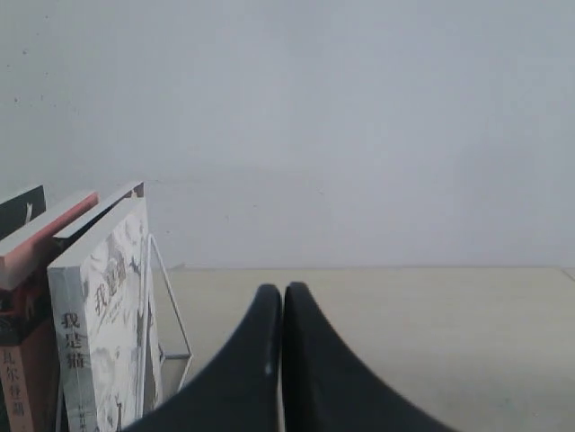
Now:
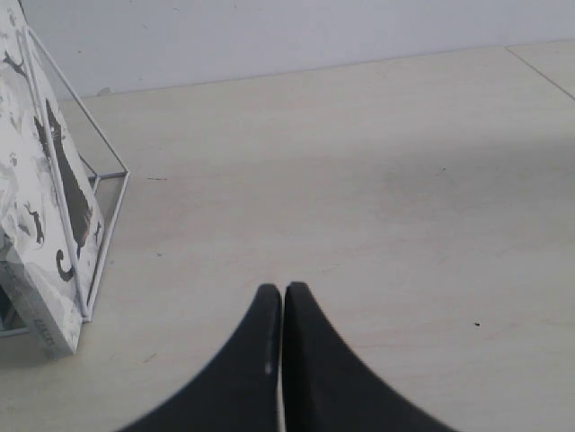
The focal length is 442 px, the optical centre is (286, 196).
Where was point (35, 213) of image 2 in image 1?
[120, 404]
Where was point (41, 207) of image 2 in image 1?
[125, 397]
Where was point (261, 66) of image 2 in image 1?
[324, 259]
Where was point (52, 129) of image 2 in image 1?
[147, 319]
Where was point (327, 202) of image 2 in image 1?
hidden
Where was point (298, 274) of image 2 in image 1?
out of view
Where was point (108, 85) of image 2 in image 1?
[185, 262]
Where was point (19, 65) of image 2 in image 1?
[137, 265]
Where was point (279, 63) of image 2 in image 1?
[341, 259]
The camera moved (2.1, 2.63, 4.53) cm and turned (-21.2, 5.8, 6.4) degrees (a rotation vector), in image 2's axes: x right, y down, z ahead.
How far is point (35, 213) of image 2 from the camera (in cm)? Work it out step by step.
Match in image 1: (120, 404)
Lens distortion: small
Corrected for the turn = (120, 404) rotated by (21.2, -5.8, -6.4) degrees = (101, 249)
Disparity in x = 101 − 35 = 66 px
Pixels from centre = 101 − 286 = -185 px
Depth = (focal length × move right − pixels from centre × move ahead) ÷ disparity = (442 × 2.1 − (-185) × 4.53) ÷ 66 = (928.2 − (-838.05)) ÷ 66 = 1766.25 ÷ 66 = 26.8 cm
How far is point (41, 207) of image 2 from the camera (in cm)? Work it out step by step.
Match in image 1: (125, 397)
Lens distortion: small
Corrected for the turn = (125, 397) rotated by (21.2, -5.8, -6.4) degrees = (104, 243)
Disparity in x = 104 − 41 = 63 px
Pixels from centre = 104 − 286 = -182 px
Depth = (focal length × move right − pixels from centre × move ahead) ÷ disparity = (442 × 2.1 − (-182) × 4.53) ÷ 63 = (928.2 − (-824.46)) ÷ 63 = 1752.66 ÷ 63 = 27.8 cm
